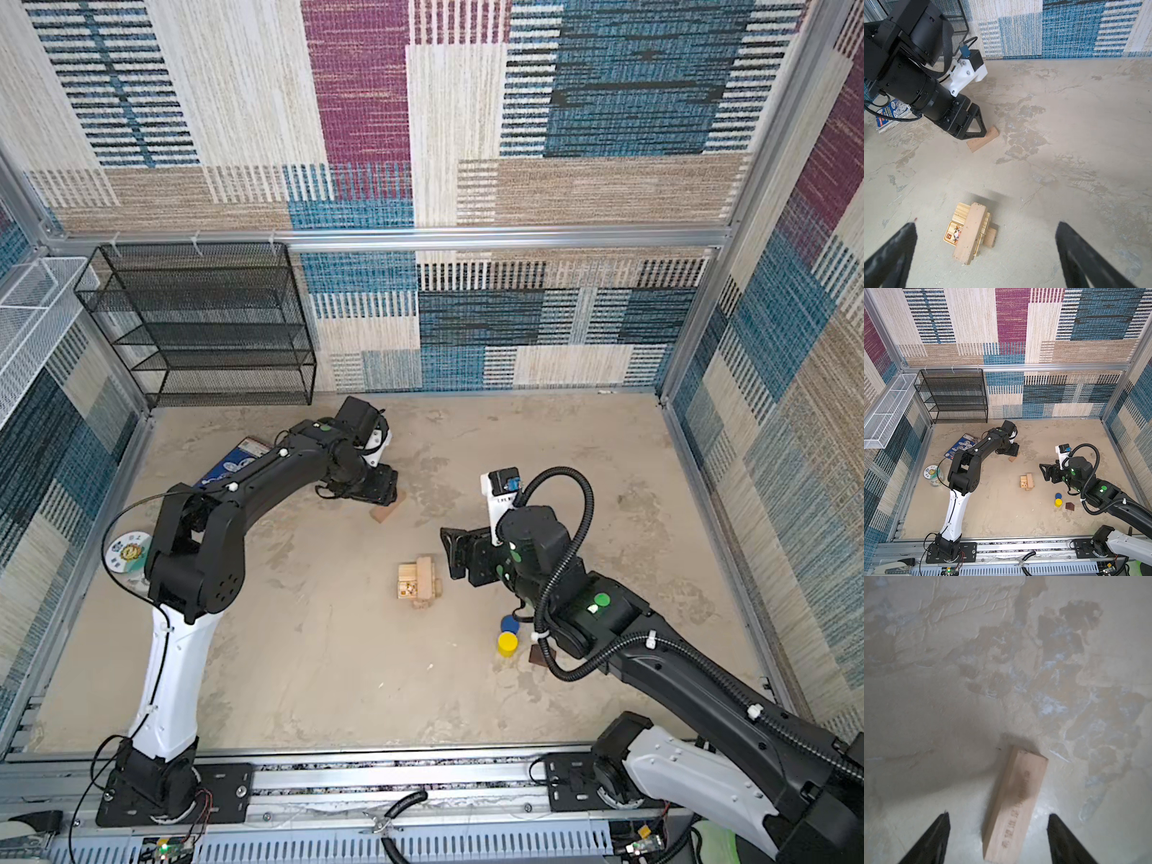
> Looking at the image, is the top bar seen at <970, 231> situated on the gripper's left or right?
left
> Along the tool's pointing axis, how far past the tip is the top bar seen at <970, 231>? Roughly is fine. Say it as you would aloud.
nine centimetres
